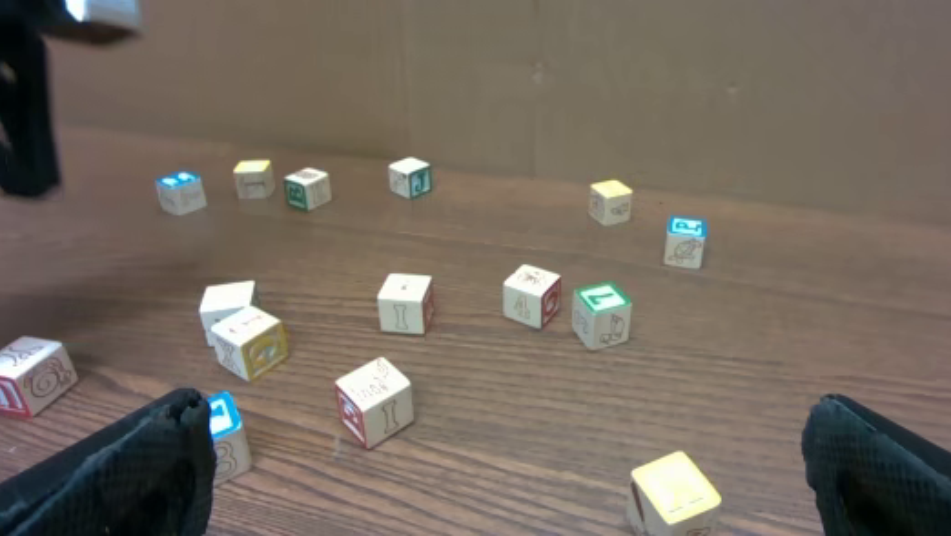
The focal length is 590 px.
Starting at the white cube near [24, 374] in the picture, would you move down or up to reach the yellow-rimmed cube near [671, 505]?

Down

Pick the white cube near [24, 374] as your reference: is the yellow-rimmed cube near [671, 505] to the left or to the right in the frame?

Right

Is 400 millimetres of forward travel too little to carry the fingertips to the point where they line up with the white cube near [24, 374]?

No

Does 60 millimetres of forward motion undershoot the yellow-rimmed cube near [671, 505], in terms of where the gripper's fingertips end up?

Yes

